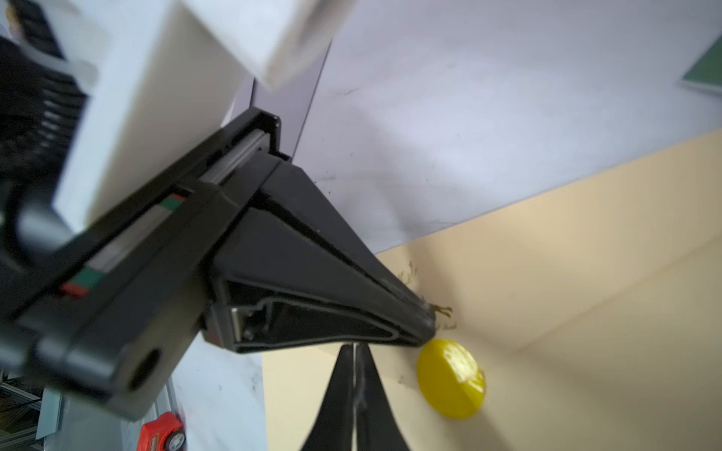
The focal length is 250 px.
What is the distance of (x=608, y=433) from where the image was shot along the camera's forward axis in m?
0.072

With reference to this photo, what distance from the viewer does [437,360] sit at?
97mm

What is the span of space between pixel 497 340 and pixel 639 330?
0.120 ft

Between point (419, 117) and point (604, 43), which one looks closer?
point (604, 43)

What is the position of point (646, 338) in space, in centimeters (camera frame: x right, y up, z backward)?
(8.1, -3.2, -7.0)

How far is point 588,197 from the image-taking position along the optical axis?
8.1 cm

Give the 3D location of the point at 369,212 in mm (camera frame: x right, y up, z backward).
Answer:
(9, 2, -133)

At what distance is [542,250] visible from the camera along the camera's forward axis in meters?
0.086

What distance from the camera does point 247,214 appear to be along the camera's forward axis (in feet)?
0.238

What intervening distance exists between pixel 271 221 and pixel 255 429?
155 mm

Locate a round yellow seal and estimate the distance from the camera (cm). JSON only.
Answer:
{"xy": [451, 377], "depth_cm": 9.3}

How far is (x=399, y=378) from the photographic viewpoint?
0.349 ft

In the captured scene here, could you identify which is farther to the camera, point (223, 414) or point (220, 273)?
point (223, 414)

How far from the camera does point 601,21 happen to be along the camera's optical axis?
0.087 metres

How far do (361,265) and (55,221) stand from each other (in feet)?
0.268

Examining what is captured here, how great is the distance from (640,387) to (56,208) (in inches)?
6.25

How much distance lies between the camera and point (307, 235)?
0.266 ft
